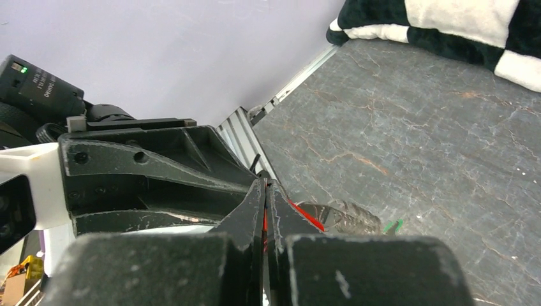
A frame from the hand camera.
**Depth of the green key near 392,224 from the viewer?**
40.5 centimetres

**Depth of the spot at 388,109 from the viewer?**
47.6 centimetres

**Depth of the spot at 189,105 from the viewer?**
65.7 centimetres

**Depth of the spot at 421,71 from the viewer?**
46.8 centimetres

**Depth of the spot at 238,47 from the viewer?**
59.9 centimetres

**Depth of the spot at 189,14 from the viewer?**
51.8 centimetres

